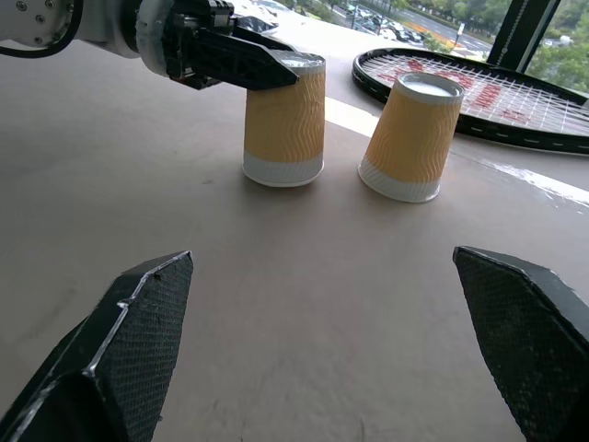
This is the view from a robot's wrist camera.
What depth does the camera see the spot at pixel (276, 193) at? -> 27.9 cm
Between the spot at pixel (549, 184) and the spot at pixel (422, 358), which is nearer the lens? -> The spot at pixel (422, 358)
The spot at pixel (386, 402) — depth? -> 16.2 cm
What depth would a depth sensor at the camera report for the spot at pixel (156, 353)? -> 7.6 cm
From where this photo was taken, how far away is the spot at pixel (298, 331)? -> 18.7 cm
